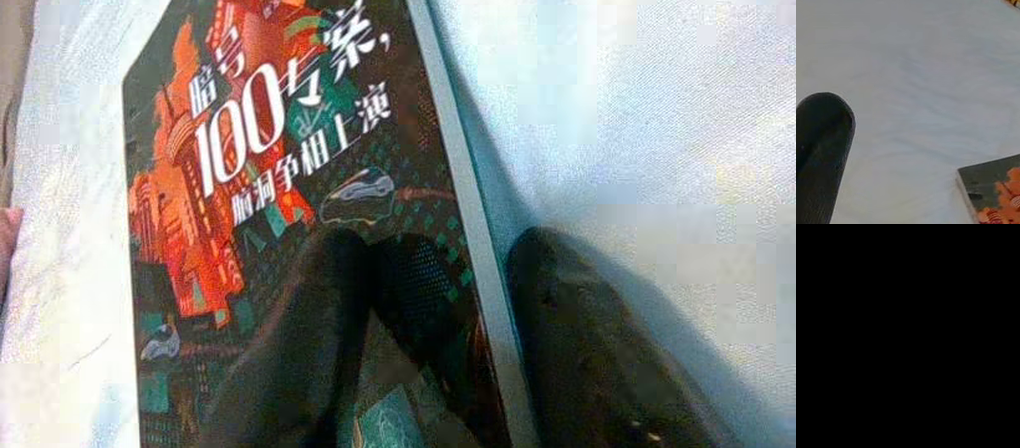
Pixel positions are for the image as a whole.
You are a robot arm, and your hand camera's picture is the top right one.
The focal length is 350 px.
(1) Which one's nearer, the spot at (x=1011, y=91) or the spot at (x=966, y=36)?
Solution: spot at (x=1011, y=91)
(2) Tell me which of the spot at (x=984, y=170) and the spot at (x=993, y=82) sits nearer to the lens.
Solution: spot at (x=984, y=170)
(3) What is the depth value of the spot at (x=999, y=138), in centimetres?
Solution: 39.9
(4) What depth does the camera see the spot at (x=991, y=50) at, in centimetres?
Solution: 55.0
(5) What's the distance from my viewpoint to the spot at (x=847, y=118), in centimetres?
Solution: 9.7
